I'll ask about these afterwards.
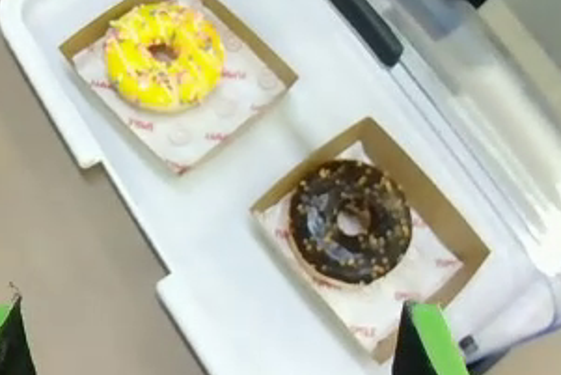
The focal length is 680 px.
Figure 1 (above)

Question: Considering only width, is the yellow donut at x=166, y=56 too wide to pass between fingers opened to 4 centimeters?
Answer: Yes.

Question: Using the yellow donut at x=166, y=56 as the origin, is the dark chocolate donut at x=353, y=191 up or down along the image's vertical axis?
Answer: Down.

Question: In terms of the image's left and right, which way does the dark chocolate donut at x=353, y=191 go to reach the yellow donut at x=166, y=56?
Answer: Left.

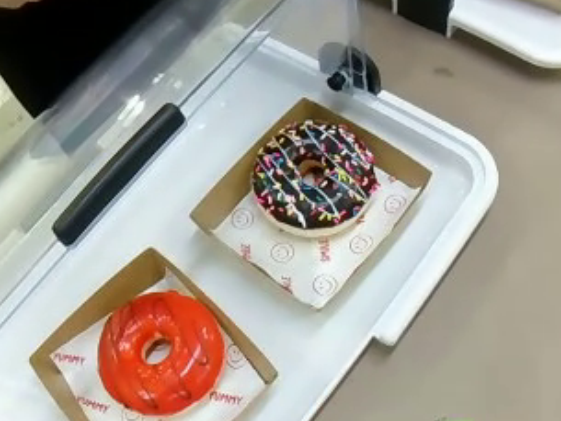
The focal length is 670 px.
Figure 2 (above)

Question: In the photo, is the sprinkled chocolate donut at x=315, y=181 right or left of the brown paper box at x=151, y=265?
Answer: Right.

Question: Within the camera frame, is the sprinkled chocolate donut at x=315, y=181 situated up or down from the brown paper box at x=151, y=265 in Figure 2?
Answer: Up.

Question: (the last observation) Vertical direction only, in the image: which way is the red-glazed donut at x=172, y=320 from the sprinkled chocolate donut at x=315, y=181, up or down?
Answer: Down.

